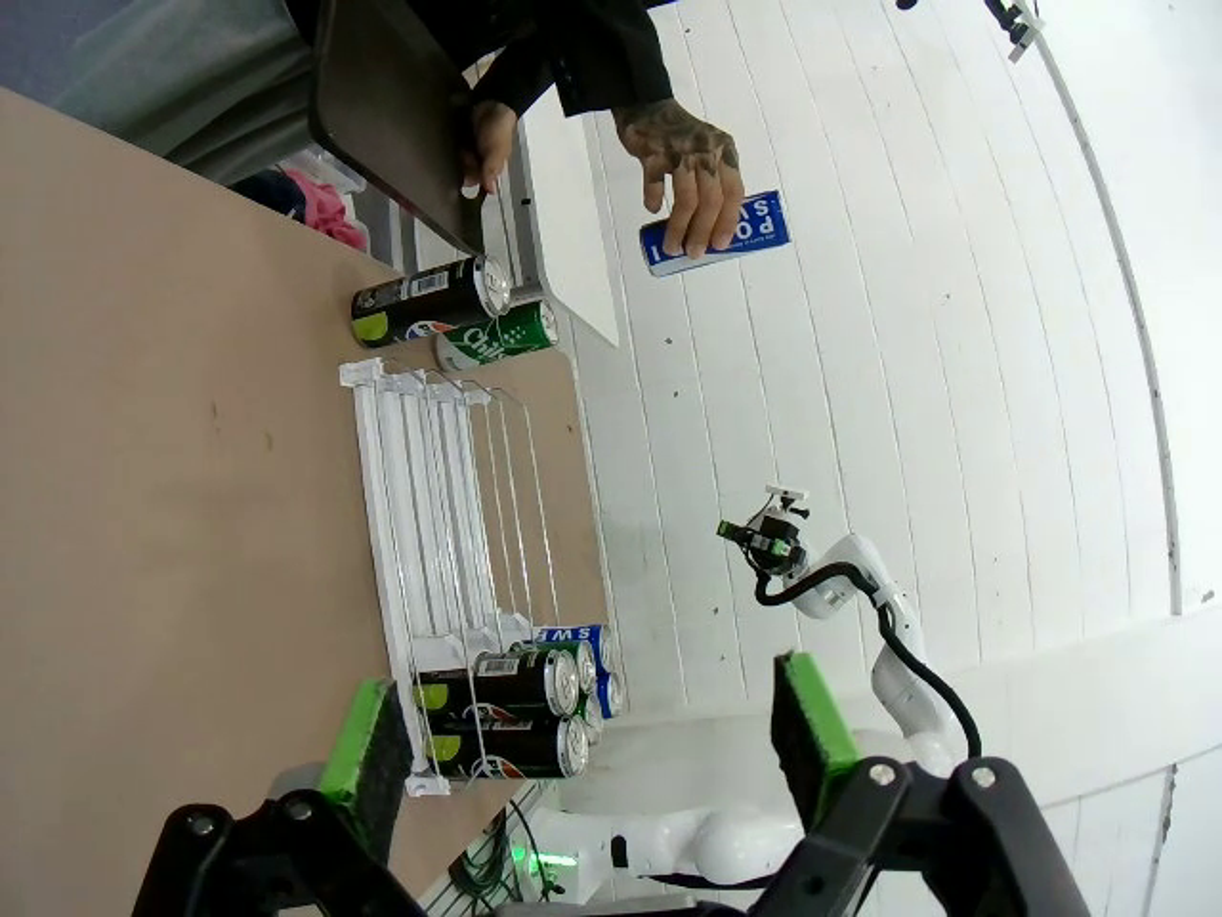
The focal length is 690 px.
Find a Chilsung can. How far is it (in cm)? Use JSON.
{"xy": [520, 686], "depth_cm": 53.3}
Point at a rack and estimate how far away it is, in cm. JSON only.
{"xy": [443, 440], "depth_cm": 70.4}
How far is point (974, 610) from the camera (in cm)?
190.7
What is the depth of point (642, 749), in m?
2.125
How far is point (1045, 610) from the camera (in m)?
1.845
